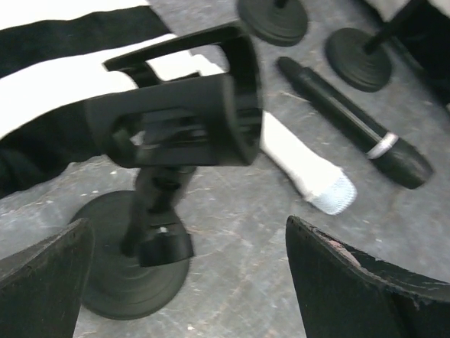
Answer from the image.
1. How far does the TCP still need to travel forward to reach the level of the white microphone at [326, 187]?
about 12.7 cm
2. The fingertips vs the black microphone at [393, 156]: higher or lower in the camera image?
lower
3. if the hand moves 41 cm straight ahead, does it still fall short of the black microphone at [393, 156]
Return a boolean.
false
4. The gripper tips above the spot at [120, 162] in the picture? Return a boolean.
false
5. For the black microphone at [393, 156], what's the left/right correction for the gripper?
24.3 cm right
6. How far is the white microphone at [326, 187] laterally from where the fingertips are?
13.7 cm right
